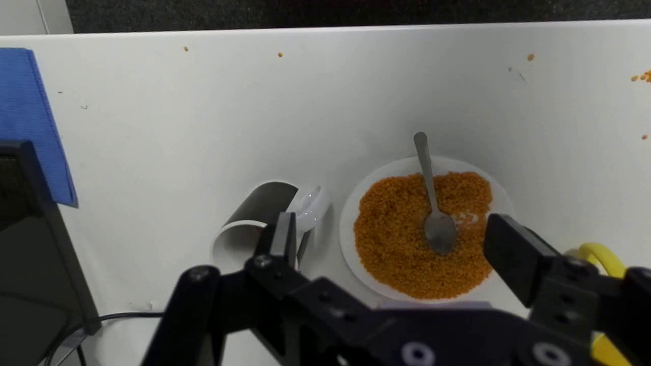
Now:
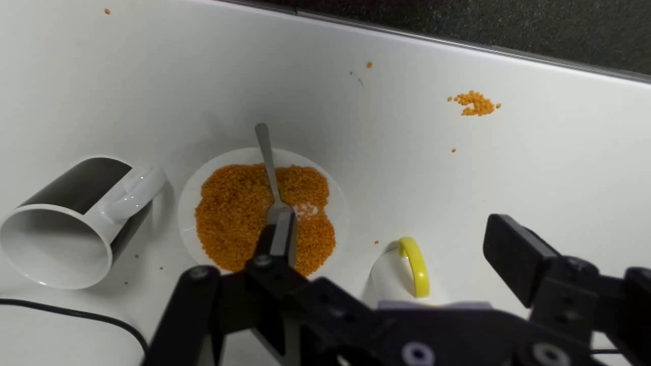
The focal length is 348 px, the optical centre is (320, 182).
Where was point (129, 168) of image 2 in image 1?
[296, 189]
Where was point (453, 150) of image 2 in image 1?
[644, 137]
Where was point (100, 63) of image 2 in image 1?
[274, 99]
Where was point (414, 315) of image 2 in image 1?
on the gripper
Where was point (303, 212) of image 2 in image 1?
[462, 221]
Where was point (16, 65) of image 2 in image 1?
[212, 112]
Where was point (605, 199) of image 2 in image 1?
out of view
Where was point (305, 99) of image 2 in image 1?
[460, 103]
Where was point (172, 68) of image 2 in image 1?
[332, 94]
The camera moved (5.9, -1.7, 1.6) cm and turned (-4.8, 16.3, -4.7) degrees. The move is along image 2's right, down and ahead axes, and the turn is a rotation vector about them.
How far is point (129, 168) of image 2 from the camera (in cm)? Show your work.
Match in image 1: (296, 189)
Lens distortion: small
With the camera's turn undone = (296, 189) rotated by (4.8, -16.3, 4.7) degrees = (192, 153)
Disparity in x = 192 - 129 = 63 px
Pixels from centre = 192 - 320 = -128 px
Depth = (focal length · move right - pixels from centre · move ahead) / disparity = (348 · 5.9 - (-128) · 1.6) / 63 = (2053.2 - (-204.8)) / 63 = 2258 / 63 = 35.8 cm
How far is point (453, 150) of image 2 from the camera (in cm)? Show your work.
Match in image 1: (644, 137)
Lens distortion: small
With the camera's turn undone = (644, 137) rotated by (4.8, -16.3, 4.7) degrees = (500, 137)
Disparity in x = 500 - 453 = 47 px
Pixels from centre = 500 - 320 = 180 px
Depth = (focal length · move right - pixels from centre · move ahead) / disparity = (348 · 5.9 - 180 · 1.6) / 47 = (2053.2 - 288) / 47 = 1765.2 / 47 = 37.6 cm
